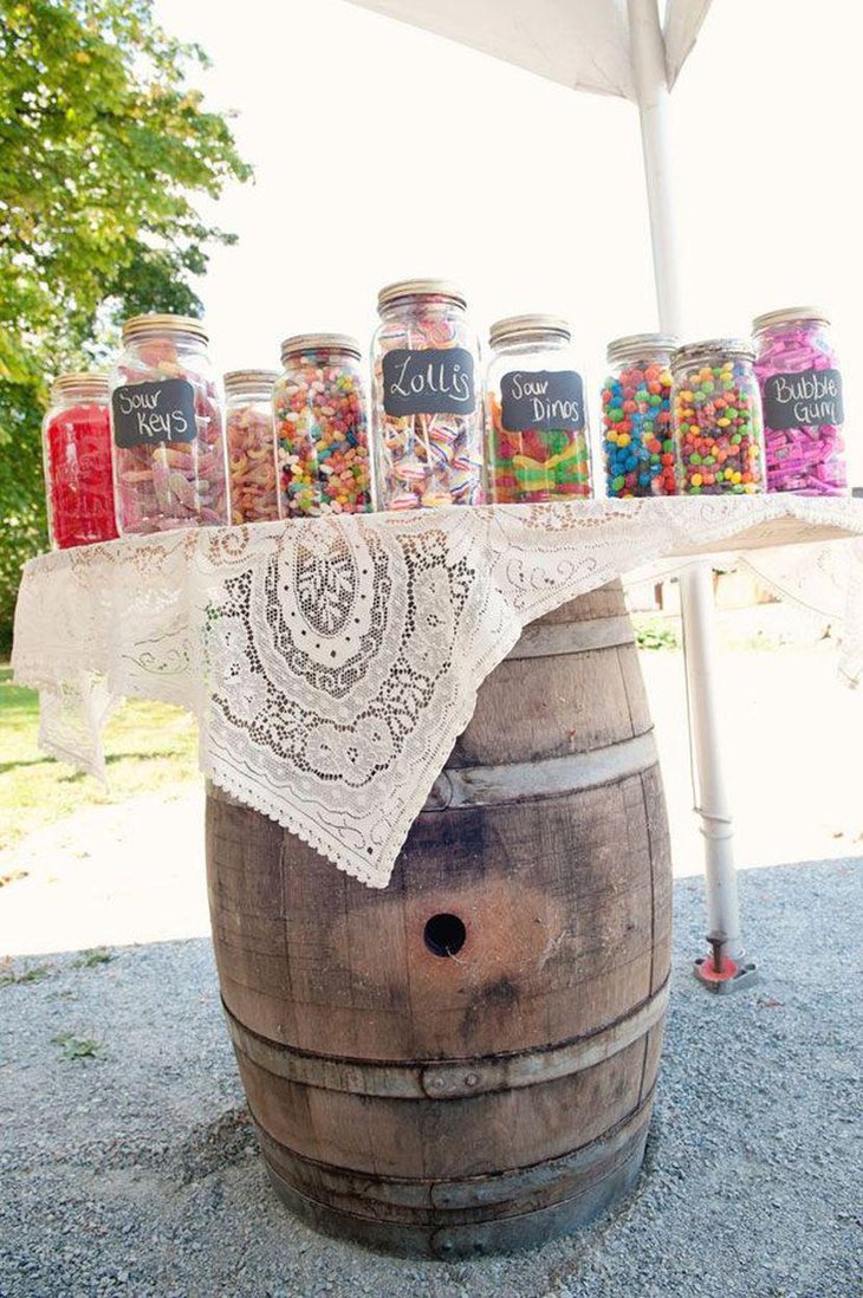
The gold jar lid at <421, 291> is at a depth of 5 ft.
Measured end to end, the wooden barrel at <467, 968> is approximately 3 ft.
Looking at the rainbow gumball candy at <320, 427> and the gold jar lid at <421, 291>, the one that is larger in reality is the rainbow gumball candy.
